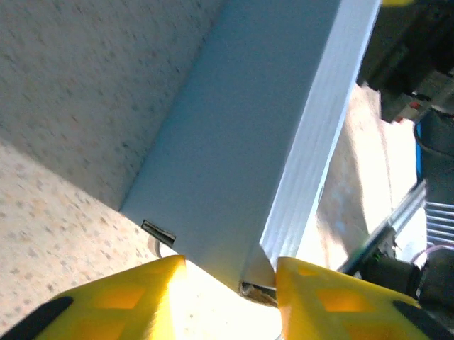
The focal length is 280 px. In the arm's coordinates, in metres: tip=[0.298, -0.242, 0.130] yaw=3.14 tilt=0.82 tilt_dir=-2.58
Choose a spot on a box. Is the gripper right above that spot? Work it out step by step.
Box: pixel (234, 156)
Spot straight below the gripper: (229, 270)
Offset right in the picture ~ 0.022 m
Offset up in the picture ~ 0.038 m
Picture right, in the arm's axes = (cos(yaw), sin(yaw)) = (cos(3.14), sin(3.14)) = (-1.000, 0.002)
Picture up, in the arm's axes = (-sin(yaw), cos(yaw)) = (-0.002, -1.000)
Move = offset right * picture right + offset up * picture up = 0.022 * (-1.000, 0.002) + 0.038 * (-0.002, -1.000) = (-0.022, -0.038) m
Goal = tip + move = (0.298, -0.242) + (-0.022, -0.038) = (0.276, -0.280) m
Length of the move = sqrt((-0.022)**2 + (-0.038)**2) = 0.044 m
Lined up (within 0.02 m)? 0.044 >= 0.02, so no
